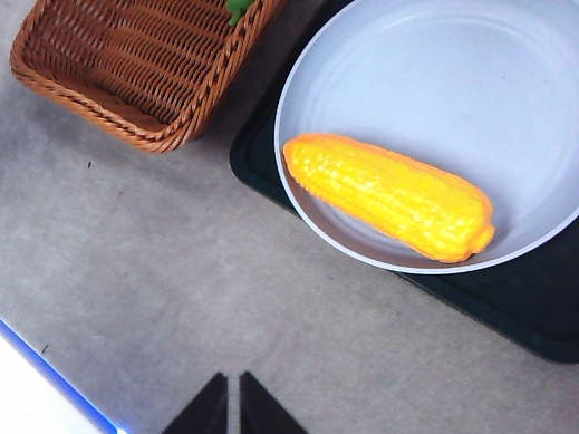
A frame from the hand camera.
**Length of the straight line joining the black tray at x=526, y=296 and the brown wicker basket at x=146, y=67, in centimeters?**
~32.8 centimeters.

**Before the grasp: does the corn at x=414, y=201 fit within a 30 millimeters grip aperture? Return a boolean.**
False

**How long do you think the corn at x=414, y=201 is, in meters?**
~0.134 meters.

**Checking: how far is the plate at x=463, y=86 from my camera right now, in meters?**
~0.328 meters.

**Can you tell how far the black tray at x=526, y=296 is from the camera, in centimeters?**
~29.1 centimeters.

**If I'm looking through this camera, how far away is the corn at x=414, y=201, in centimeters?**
~28.4 centimeters.

